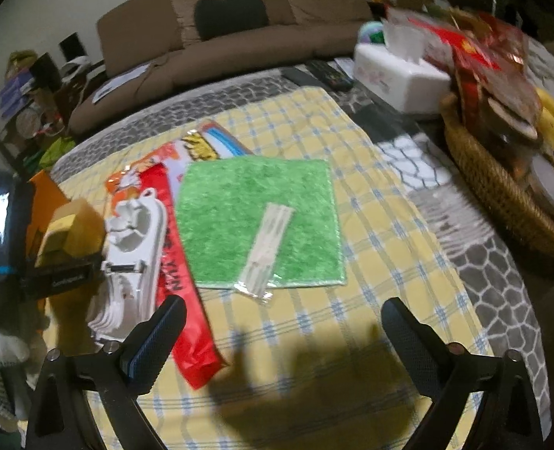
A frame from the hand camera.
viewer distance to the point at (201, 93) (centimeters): 48.1
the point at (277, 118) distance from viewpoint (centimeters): 35.3
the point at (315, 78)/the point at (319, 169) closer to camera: point at (319, 169)
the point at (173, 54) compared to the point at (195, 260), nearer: point at (195, 260)
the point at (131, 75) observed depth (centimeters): 83.5
